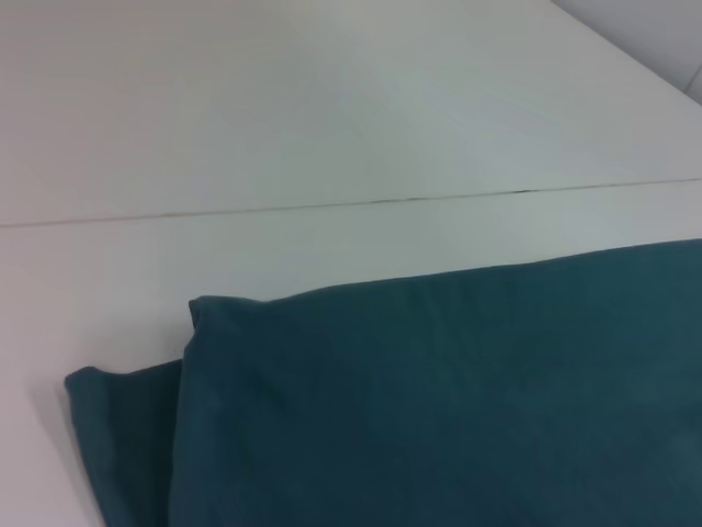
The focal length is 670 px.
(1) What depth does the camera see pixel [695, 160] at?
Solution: 707 millimetres
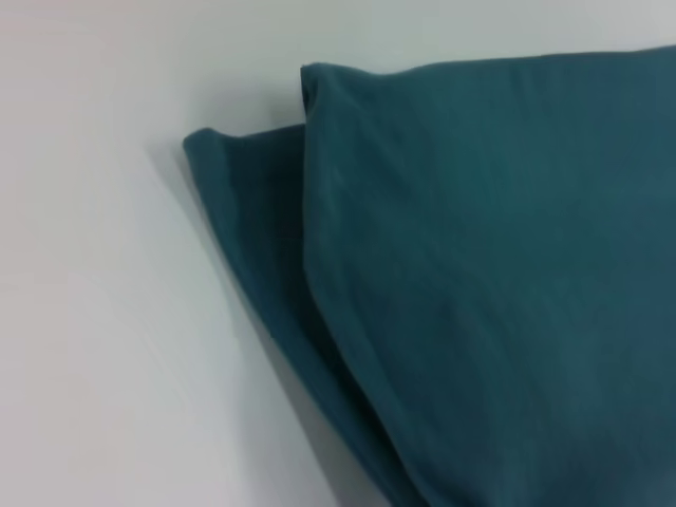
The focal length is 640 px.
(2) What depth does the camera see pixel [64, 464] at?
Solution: 199 millimetres
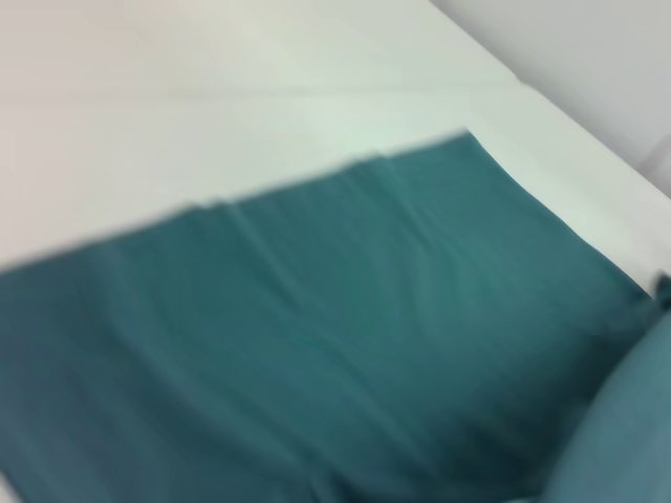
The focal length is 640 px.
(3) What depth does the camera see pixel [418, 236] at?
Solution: 479 millimetres
